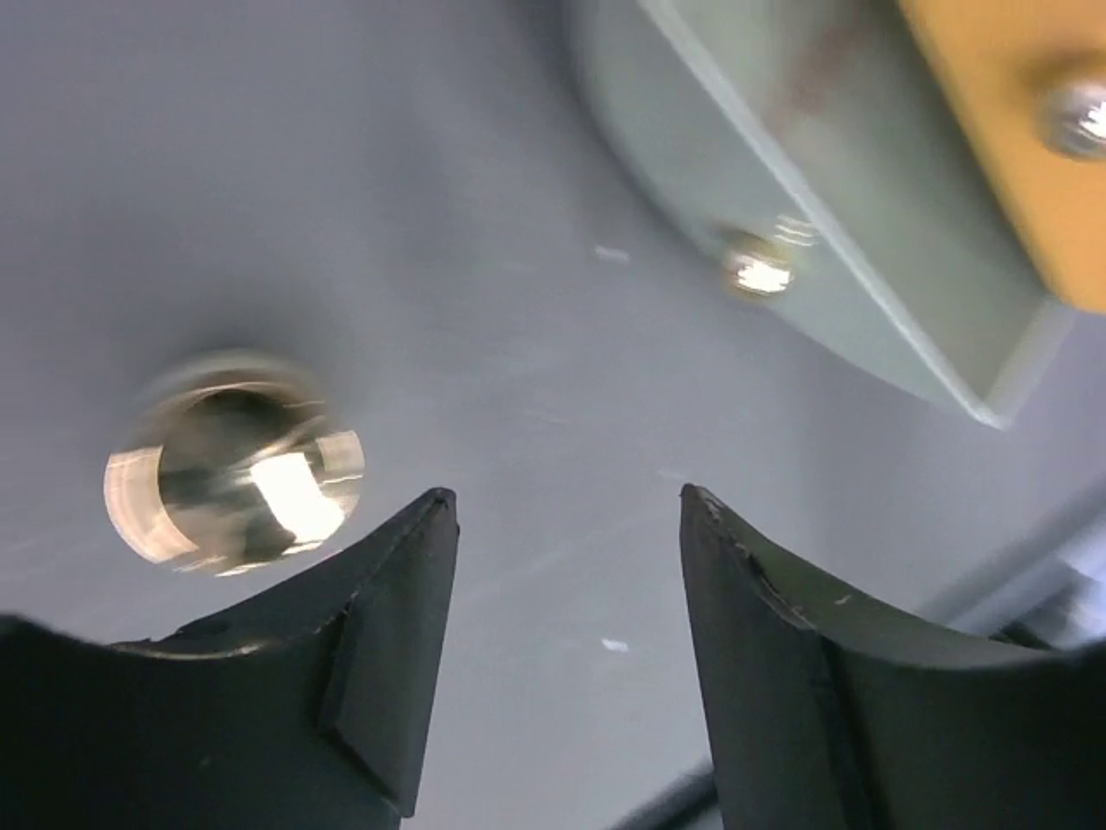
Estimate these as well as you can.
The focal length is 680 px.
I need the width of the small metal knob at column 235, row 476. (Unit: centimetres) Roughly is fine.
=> My estimate is 8 cm.
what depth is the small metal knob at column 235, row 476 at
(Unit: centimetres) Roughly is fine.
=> I'd say 22 cm.
